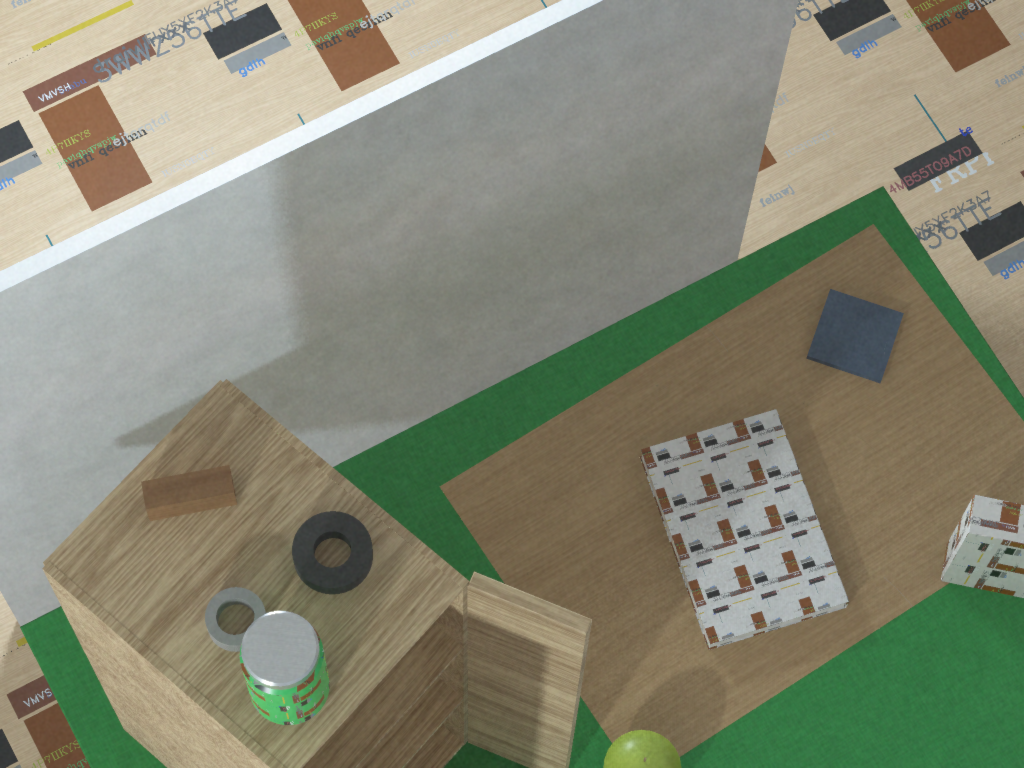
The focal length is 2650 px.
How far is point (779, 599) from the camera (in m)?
2.81
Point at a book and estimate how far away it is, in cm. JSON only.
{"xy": [743, 529], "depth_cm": 284.0}
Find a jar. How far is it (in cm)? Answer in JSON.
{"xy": [284, 668], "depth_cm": 208.6}
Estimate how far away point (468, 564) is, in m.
2.85
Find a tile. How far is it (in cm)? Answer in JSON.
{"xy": [855, 336], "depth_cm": 293.9}
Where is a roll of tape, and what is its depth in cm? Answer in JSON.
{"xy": [222, 604], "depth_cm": 221.7}
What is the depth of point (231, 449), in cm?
228.4
